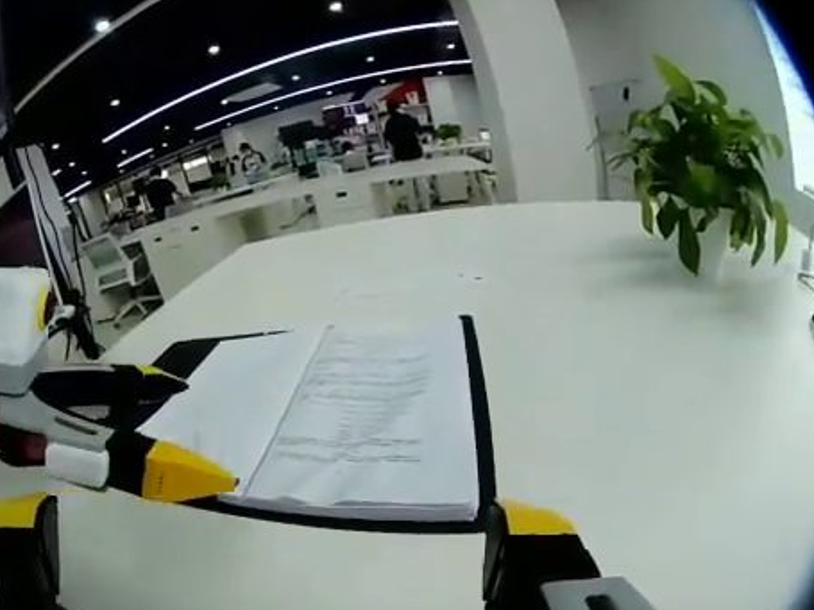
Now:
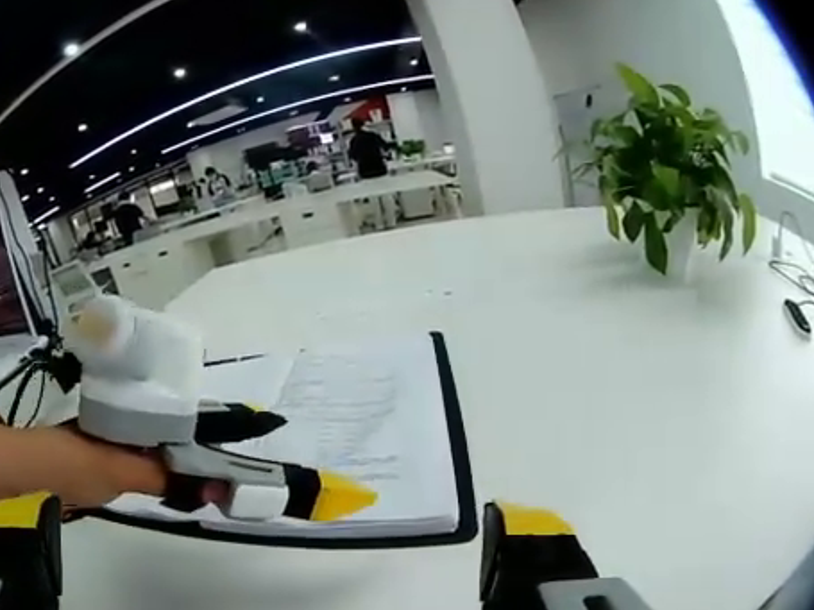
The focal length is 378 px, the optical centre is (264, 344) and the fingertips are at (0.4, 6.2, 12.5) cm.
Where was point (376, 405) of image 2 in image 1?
[402, 386]
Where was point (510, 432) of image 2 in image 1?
[535, 422]
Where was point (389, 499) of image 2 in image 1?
[407, 483]
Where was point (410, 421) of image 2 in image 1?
[435, 404]
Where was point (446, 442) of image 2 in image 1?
[470, 428]
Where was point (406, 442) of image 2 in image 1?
[430, 425]
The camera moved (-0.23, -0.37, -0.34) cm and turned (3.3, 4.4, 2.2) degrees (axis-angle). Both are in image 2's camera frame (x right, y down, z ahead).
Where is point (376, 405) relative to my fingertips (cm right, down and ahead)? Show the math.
Same point in image 1: (402, 386)
Lens distortion: small
With the camera's turn undone = (402, 386) rotated by (-3.3, -4.4, -2.2) degrees = (373, 402)
Shift in x = 373 - 376 = -3 px, too small to triangulate
Depth by eye ≈ 36.5 cm
Right of the camera ≈ 11.3 cm
Down from the camera ≈ 6.1 cm
From the fingertips = (right, down, depth) - fingertips = (11.3, 6.1, 36.5) - (0.4, 6.2, 12.5) = (10.9, -0.1, 24.0) cm
Between the fingers? no
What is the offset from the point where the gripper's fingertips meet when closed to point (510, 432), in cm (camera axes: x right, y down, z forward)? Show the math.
Same point in image 1: (535, 422)
Lens distortion: too large to triangulate
Depth by eye ≈ 28.0 cm
Right of the camera ≈ 22.1 cm
Down from the camera ≈ 7.8 cm
From the fingertips = (right, down, depth) - fingertips = (22.1, 7.8, 28.0) - (0.4, 6.2, 12.5) = (21.7, 1.6, 15.5) cm
Between the fingers? no
